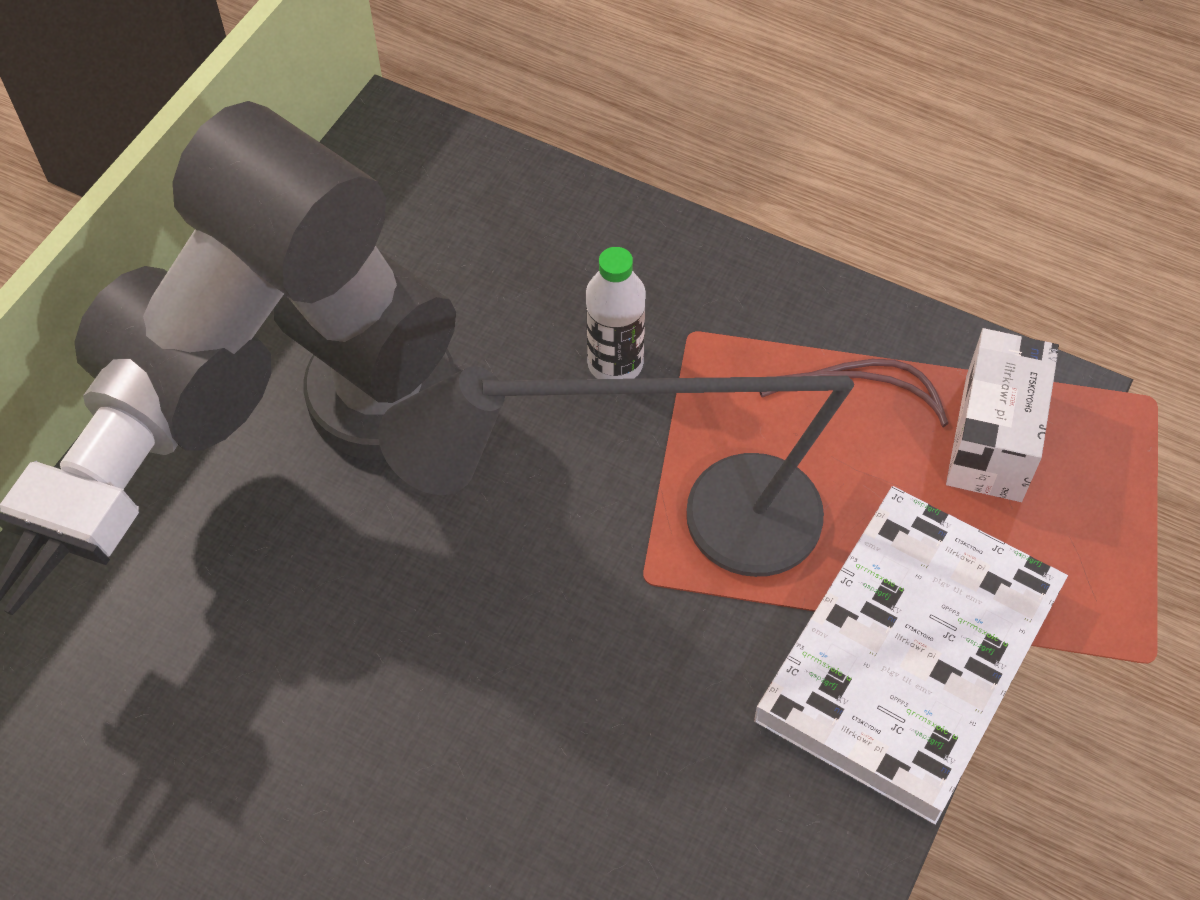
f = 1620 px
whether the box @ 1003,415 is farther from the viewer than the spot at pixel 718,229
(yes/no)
no
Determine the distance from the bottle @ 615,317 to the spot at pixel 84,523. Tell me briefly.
I get 0.50 m.
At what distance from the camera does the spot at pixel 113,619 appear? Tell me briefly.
Estimated at 1.43 m.
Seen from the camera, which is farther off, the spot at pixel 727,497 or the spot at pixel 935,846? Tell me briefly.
Looks like the spot at pixel 935,846.
